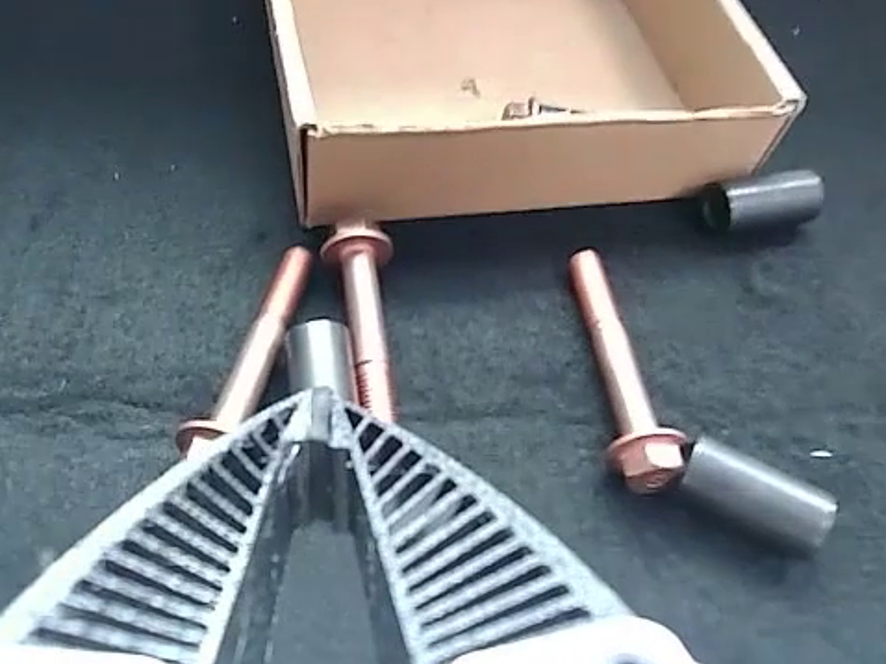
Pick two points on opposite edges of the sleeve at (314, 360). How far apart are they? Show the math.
Physical span ≈ 1.9 cm
Edge pixels: (288, 360), (351, 360)
Apparent span = 351 − 288 = 63 px
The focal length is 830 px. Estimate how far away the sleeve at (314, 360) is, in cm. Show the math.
Distance = focal length × physical span ÷ apparent span = 830 × 1.9 ÷ 63 = 25.0 cm
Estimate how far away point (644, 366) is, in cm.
26.2
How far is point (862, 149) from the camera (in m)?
0.34
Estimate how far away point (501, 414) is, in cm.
24.5
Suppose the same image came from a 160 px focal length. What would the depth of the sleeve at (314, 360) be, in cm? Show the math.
Distance = focal length × physical span ÷ apparent span = 160 × 1.9 ÷ 63 = 4.8 cm
